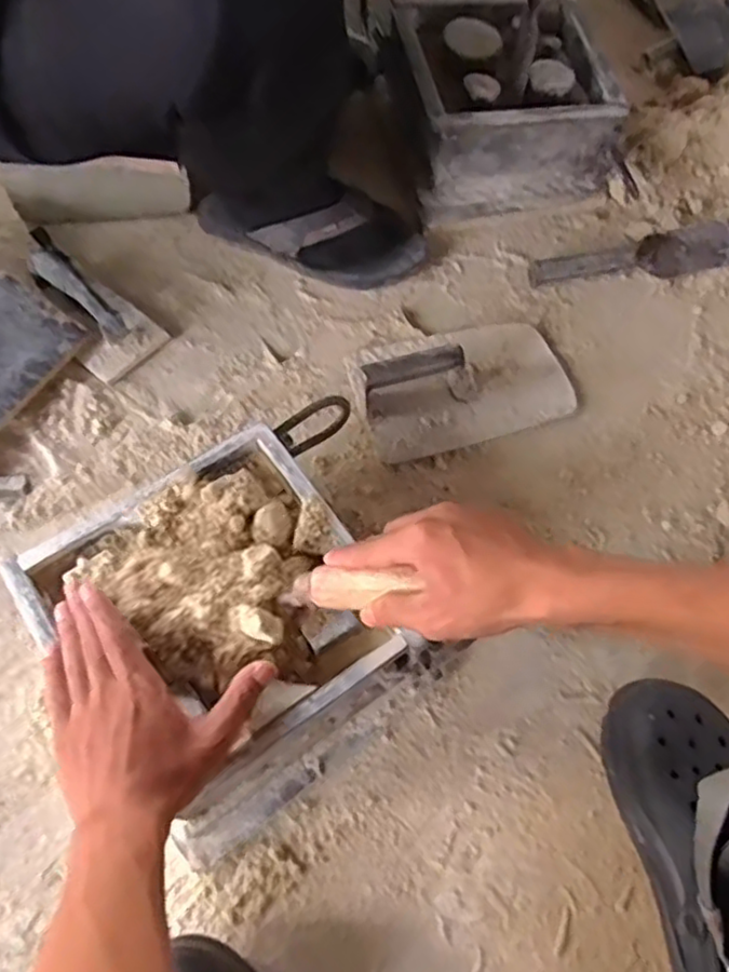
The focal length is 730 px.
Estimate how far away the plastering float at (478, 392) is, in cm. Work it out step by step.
Endpoints: (363, 413), (561, 362)
True size ≈ 21.4 cm
Size in pixels = √((561 − 363)² + (413 − 362)²) = 204 px
Depth = focal length × true size ÷ size in pixels = 730 × 21.4 ÷ 204 = 76.6 cm
